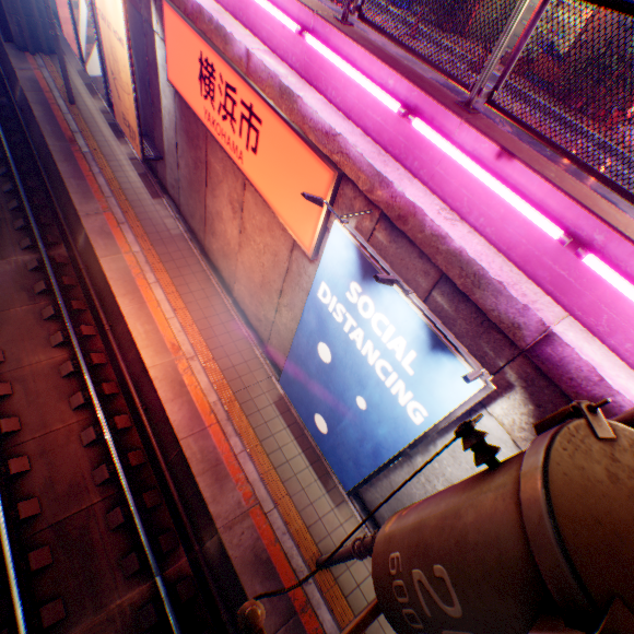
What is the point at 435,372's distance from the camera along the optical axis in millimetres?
3824

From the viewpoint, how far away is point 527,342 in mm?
3356

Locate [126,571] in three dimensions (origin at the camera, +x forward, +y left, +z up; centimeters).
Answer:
(707, 382, -511)

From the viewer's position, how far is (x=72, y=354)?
9.60 meters

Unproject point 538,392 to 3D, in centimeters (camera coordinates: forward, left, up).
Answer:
(358, -233, -80)

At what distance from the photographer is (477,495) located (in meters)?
1.49

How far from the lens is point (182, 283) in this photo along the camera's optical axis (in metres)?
10.4

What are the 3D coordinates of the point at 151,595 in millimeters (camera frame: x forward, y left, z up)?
(6957, 3273, -5526)

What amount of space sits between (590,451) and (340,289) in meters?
3.72

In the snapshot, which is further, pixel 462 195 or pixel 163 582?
pixel 163 582

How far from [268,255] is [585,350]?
238 inches

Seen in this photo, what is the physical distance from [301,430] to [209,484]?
2336 millimetres

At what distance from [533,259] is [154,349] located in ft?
27.6

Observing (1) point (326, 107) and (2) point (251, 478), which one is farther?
(2) point (251, 478)

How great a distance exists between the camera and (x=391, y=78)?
4326mm

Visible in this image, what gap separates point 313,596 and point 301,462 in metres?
2.45

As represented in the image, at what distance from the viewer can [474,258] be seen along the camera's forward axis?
3.56 meters

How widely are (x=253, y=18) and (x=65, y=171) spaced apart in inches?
376

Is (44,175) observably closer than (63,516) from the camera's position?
No

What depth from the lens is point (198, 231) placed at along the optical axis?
1115 cm

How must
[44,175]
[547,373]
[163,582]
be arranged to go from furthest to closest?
[44,175], [163,582], [547,373]

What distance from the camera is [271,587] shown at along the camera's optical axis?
6.49 metres

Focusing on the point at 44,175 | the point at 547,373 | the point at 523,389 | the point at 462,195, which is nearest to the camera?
the point at 547,373
